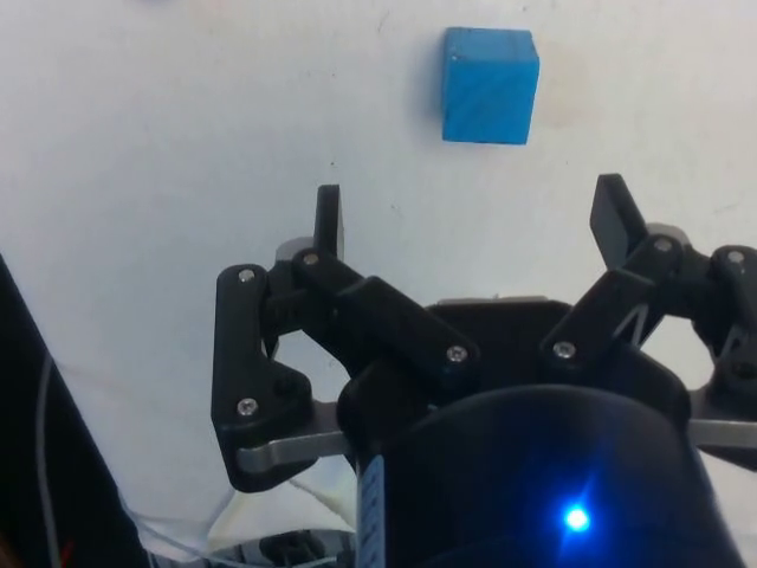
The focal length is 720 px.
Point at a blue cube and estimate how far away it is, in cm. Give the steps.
Pixel: (490, 85)
Edge pixels: (487, 142), (492, 30)
Size in pixels = sqrt((492 - 487)**2 + (142 - 30)**2) = 112 px
Real size ~ 6.5 cm
Depth = focal length * real size / size in pixels = 720 * 6.5 / 112 = 41.8 cm
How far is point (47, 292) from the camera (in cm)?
57.3
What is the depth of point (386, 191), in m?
0.495
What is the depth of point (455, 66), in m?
0.385
